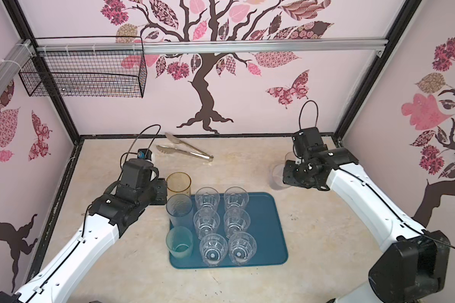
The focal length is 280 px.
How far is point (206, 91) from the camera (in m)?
1.119
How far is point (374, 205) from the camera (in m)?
0.496
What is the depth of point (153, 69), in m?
1.031
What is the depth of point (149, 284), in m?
0.845
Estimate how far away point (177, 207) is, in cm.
91.5
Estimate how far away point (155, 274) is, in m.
0.867
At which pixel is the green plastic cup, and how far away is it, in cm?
(179, 239), 86.8 cm
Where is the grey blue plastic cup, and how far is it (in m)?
(179, 207), 0.921 m
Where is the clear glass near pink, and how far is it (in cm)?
(206, 198), 101.1 cm
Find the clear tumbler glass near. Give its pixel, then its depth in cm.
(235, 220), 94.5 cm
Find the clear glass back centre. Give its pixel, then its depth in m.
(242, 246), 0.898 m
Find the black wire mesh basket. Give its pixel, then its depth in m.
(105, 74), 0.817 m
